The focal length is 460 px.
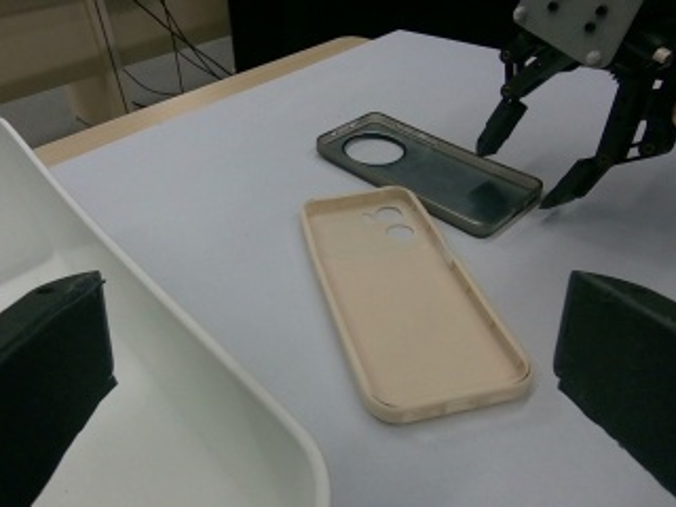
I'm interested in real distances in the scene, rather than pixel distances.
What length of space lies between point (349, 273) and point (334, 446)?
0.11 meters

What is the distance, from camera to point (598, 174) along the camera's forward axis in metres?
0.29

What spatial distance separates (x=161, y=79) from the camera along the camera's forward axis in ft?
6.65

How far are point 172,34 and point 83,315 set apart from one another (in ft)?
5.87

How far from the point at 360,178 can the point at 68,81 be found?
1.50 metres

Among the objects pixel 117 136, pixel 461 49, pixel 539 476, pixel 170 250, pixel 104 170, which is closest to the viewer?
pixel 539 476

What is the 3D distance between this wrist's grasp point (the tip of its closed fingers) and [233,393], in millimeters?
44

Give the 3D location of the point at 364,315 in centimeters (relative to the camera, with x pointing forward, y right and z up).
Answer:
(25.9, 1.4, -3.5)

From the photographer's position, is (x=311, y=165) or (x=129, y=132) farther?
(x=129, y=132)

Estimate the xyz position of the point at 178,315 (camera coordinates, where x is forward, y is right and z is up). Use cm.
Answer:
(13.0, -4.7, -1.8)

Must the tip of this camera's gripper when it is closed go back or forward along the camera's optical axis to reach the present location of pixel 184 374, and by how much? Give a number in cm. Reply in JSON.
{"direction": "forward", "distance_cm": 4.6}

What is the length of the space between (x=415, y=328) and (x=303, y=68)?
405mm

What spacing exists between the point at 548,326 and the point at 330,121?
279 mm

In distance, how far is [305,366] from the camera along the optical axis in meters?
0.23

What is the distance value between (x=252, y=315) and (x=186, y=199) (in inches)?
5.29

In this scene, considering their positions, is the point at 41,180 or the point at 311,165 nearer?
the point at 41,180

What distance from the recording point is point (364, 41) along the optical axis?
696 mm

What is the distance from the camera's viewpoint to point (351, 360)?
228 millimetres

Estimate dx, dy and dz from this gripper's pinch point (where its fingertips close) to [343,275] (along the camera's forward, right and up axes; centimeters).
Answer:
(17.0, 0.4, -0.6)

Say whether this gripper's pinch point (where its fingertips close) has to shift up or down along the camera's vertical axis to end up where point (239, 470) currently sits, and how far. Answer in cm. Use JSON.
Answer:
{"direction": "down", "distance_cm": 7.2}

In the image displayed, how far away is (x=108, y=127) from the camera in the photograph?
1.577ft

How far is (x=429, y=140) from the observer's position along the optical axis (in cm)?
40.5

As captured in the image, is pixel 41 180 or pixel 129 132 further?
pixel 129 132

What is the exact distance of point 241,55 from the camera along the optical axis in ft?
4.98

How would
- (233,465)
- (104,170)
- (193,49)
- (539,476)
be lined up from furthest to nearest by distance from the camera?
1. (193,49)
2. (104,170)
3. (539,476)
4. (233,465)

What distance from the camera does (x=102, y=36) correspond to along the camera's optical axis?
143.5cm

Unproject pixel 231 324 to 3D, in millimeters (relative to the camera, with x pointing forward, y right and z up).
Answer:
(252, -60, -40)
